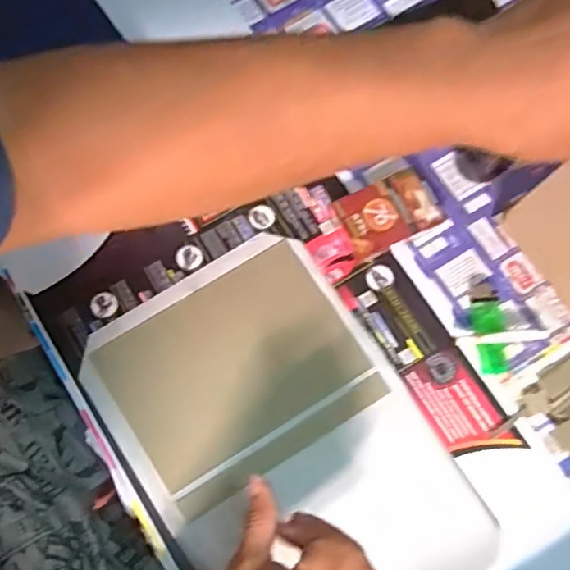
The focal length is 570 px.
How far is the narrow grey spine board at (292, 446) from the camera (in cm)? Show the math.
Endpoints: (181, 512), (383, 380)
Real span ≈ 20.8 cm
Apparent span = √((383 − 181)² + (512 − 380)²) = 241 px
Distance = focal length × real span ÷ apparent span = 570 × 20.8 ÷ 241 = 49.2 cm
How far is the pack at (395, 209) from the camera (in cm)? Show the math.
Endpoints: (345, 233), (430, 190)
Real span ≈ 8.7 cm
Apparent span = √((430 − 345)² + (233 − 190)²) = 95 px
Distance = focal length × real span ÷ apparent span = 570 × 8.7 ÷ 95 = 52.2 cm
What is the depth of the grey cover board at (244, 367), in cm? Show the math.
Endpoints: (132, 430), (334, 304)
Real span ≈ 21.2 cm
Apparent span = √((334 − 132)² + (430 − 304)²) = 238 px
Distance = focal length × real span ÷ apparent span = 570 × 21.2 ÷ 238 = 50.8 cm
